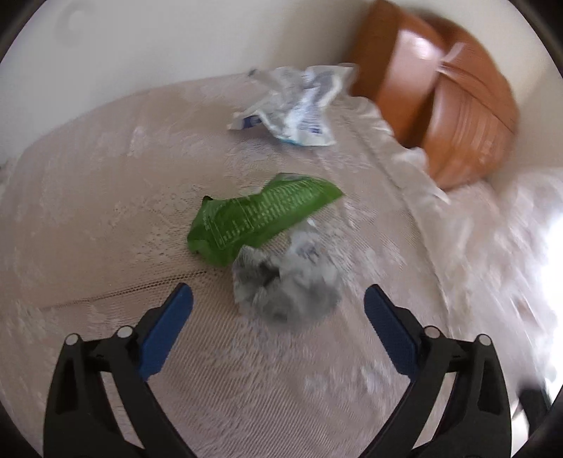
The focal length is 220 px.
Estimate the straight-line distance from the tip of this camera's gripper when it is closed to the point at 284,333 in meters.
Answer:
0.040

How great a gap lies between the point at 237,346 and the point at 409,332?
0.110 m

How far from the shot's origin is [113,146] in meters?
0.180

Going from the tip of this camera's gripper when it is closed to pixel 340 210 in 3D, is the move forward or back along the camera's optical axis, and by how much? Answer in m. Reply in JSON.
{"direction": "forward", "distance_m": 0.059}

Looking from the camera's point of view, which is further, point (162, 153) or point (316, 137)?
point (316, 137)

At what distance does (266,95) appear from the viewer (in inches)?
6.74

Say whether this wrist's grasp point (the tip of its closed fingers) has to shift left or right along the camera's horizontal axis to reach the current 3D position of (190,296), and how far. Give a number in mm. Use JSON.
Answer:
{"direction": "left", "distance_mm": 46}

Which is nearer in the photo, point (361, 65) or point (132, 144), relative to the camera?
point (132, 144)

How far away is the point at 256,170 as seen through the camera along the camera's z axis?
0.193 metres

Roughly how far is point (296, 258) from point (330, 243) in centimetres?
7.9

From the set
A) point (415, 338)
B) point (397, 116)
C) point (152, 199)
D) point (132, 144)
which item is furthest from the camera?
point (397, 116)

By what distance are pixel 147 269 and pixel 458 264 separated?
0.310 meters

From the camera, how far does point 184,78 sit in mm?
249

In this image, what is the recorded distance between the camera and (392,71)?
222 millimetres

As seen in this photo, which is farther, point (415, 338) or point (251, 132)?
point (251, 132)

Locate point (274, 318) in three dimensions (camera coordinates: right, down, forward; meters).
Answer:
(-0.002, 0.046, 0.105)

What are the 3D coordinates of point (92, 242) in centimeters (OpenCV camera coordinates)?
(-16.0, 1.2, 13.5)

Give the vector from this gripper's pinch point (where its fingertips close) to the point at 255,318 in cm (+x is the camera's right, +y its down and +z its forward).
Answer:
(-1.5, 2.7, 1.1)

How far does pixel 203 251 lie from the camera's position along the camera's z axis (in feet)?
0.467

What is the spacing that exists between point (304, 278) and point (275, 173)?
0.406 ft

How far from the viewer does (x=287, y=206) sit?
0.135 meters

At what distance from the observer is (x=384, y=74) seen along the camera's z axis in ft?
0.755

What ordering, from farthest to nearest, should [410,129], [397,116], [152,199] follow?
[410,129] → [397,116] → [152,199]

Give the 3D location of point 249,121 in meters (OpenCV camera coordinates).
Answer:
(-0.028, -0.105, 0.192)

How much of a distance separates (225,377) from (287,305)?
81 millimetres

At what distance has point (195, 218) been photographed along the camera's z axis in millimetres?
153

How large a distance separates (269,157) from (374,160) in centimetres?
12.5
